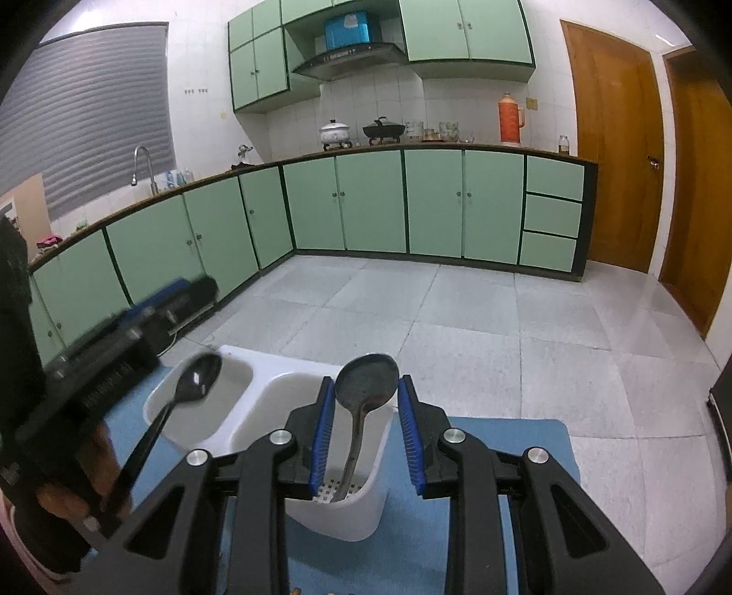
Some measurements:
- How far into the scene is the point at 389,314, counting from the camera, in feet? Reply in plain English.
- Roughly 4.4 feet.
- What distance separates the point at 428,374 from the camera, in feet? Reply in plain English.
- About 3.3 feet from the camera.
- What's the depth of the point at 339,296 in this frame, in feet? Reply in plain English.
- 5.1 feet or so.
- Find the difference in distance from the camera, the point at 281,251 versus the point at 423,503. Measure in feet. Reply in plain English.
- My estimate is 6.1 feet.
